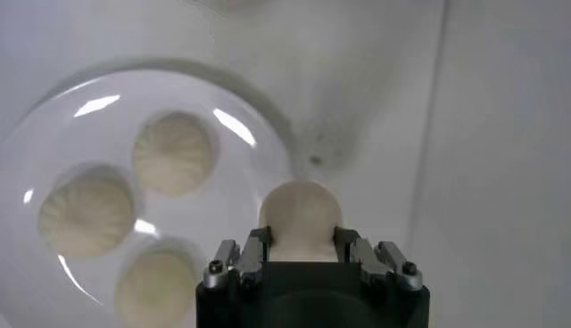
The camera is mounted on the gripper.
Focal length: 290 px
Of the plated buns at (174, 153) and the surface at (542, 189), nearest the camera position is the plated buns at (174, 153).
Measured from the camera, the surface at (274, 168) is 34 centimetres away.
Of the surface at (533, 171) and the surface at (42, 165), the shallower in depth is the surface at (42, 165).
